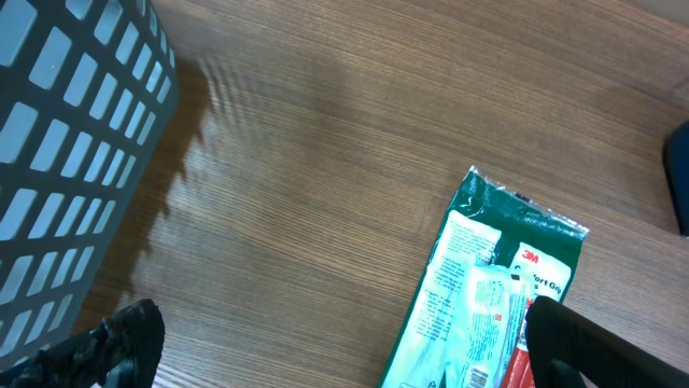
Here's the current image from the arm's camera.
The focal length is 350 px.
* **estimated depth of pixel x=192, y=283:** 304 millimeters
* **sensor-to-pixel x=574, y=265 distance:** 331 millimeters
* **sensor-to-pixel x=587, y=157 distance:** 357 millimeters
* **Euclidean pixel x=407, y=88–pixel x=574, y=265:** 234 millimeters
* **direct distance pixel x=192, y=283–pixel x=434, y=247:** 217 millimeters
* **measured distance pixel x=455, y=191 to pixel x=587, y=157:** 148 millimeters
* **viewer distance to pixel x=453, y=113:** 348 millimeters
